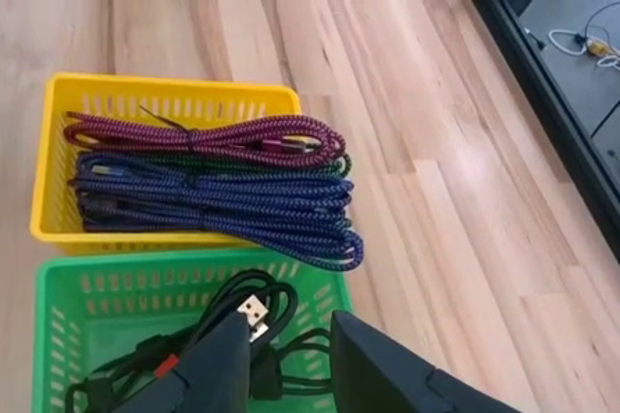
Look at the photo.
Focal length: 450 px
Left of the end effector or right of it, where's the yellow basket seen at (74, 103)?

For the yellow basket seen at (74, 103), it's left.

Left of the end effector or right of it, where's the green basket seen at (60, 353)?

For the green basket seen at (60, 353), it's left.

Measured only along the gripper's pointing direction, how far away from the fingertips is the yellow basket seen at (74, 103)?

18.9 cm along the approach axis.

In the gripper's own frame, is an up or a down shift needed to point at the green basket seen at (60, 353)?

Move down.

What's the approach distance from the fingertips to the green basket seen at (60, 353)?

Approx. 8.5 cm.

